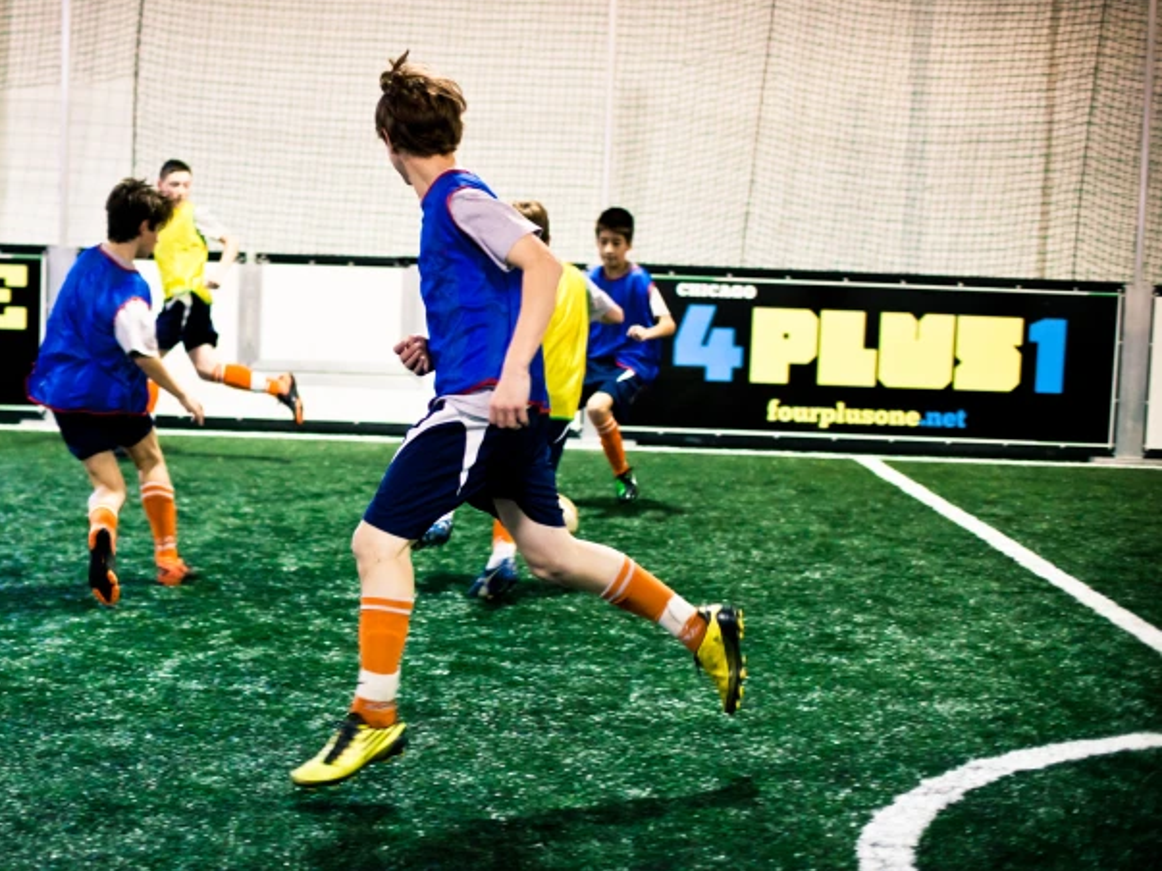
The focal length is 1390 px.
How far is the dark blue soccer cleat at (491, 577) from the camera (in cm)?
506.6
